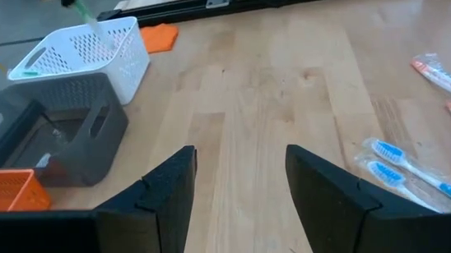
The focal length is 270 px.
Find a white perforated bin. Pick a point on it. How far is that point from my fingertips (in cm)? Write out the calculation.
Where the fingertips would meet: pixel (239, 154), depth ≈ 11.0 cm
White perforated bin: pixel (70, 54), depth ≈ 53.2 cm
Ahead = object depth - fingertip depth = 53.2 - 11.0 = 42.2 cm
Right of the fingertips ≈ -30.0 cm
Down from the fingertips ≈ -12.6 cm
Total distance = √(ahead² + right² + down²) = √(42.2² + (-30.0)² + (-12.6)²) = 53.3 cm
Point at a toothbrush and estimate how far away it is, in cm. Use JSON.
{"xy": [387, 150], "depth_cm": 27.6}
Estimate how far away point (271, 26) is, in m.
0.499
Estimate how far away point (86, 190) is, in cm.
33.9
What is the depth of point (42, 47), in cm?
48.9
